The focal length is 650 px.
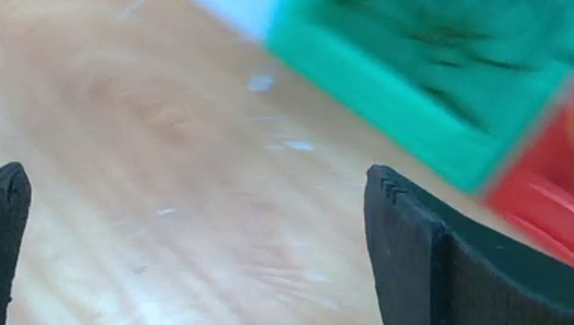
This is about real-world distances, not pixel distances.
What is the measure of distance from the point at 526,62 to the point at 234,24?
0.483 feet

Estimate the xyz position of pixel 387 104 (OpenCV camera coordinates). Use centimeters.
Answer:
(4.5, -2.7, 29.8)

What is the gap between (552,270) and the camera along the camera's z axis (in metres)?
0.092

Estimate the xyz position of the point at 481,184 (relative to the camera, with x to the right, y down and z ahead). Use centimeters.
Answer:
(8.2, 0.9, 28.7)

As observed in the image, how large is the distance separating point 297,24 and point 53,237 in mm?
178

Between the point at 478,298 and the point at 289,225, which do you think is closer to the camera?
the point at 478,298

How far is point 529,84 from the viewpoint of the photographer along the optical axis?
25.4cm

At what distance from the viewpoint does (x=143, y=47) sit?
14.43 inches

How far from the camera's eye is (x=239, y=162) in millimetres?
344

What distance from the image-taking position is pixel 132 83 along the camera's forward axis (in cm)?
36.3

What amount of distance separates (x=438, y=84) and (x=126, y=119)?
6.69 inches

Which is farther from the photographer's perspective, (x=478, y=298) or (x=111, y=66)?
(x=111, y=66)

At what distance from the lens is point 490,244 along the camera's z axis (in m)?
0.101

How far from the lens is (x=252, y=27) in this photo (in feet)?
1.054

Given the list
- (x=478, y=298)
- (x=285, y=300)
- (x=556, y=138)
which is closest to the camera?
(x=478, y=298)

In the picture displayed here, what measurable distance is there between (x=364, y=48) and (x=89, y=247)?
0.600 feet

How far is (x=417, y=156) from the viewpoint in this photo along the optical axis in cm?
30.2

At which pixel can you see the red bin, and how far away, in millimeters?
(570,213), 273 millimeters
